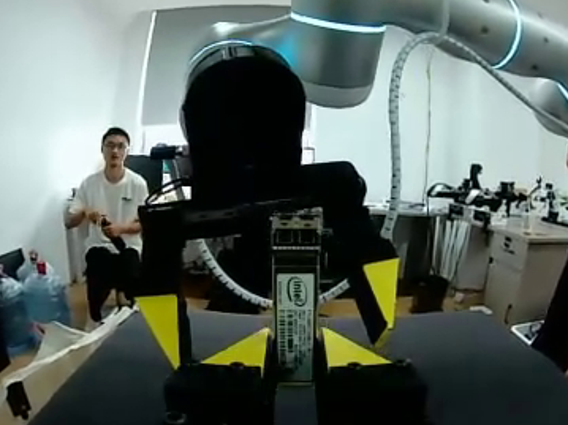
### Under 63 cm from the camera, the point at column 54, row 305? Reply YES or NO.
NO

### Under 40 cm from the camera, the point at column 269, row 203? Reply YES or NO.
YES

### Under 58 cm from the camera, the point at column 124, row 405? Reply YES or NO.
YES

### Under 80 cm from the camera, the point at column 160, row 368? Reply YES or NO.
YES

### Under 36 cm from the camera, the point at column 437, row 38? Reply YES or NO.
YES

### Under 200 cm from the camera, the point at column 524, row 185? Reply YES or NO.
NO

